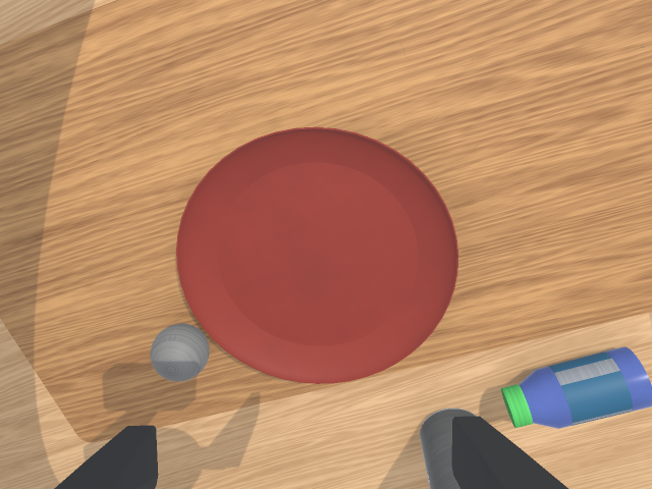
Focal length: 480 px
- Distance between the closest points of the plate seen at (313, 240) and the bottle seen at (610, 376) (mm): 76
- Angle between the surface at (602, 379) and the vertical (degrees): 37
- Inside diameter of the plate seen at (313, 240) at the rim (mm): 195
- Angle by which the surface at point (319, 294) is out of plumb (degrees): 90
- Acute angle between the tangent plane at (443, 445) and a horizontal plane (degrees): 90
